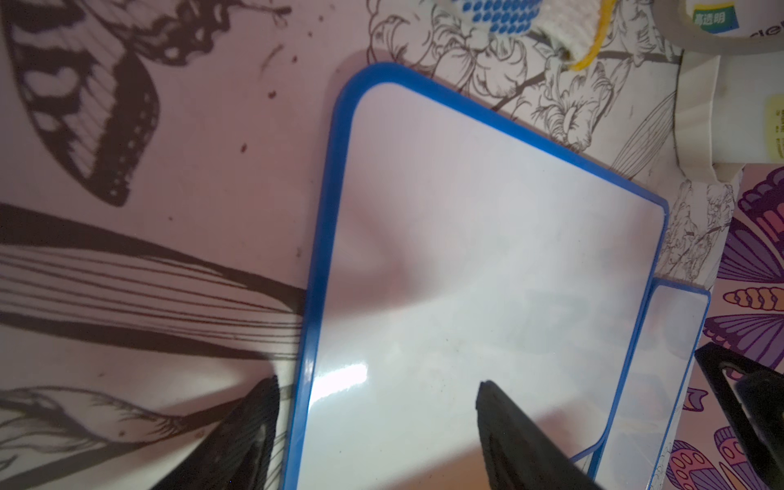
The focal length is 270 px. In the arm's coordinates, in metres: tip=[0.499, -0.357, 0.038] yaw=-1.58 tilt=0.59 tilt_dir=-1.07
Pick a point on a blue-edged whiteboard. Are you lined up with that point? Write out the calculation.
Blue-edged whiteboard: pixel (486, 250)
Spot straight below the gripper: (361, 372)
Gap right in the picture ≈ 0.063 m
Gap up in the picture ≈ 0.039 m
Picture right, in the arm's axes = (cos(yaw), sin(yaw)) = (cos(-1.58), sin(-1.58)) = (-0.009, -1.000)
Picture up, in the arm's axes = (-sin(yaw), cos(yaw)) = (1.000, -0.009)
Move = gap right · picture right + gap up · picture up = 0.063 · (-0.009, -1.000) + 0.039 · (1.000, -0.009) = (0.038, -0.063) m
Target = tip + move = (0.499, -0.357) + (0.038, -0.063) = (0.537, -0.420) m
Distance to move = √(0.038² + (-0.063)²) = 0.074 m
Lined up (within 0.02 m)? 0.074 ≥ 0.02, so no
